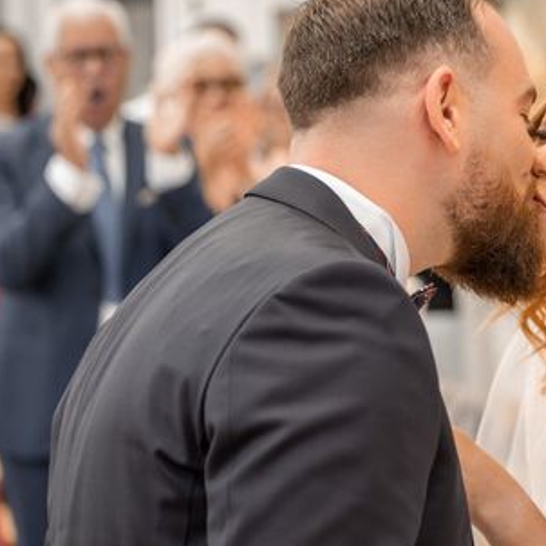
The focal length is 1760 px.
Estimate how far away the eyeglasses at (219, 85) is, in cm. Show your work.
Endpoints: (192, 87), (245, 83)
Real size ~ 13.7 cm
Size in the image = sqrt((245 - 192)**2 + (87 - 83)**2) = 53 px
Depth = focal length * real size / size in the image = 1760 * 13.7 / 53 = 454.9 cm
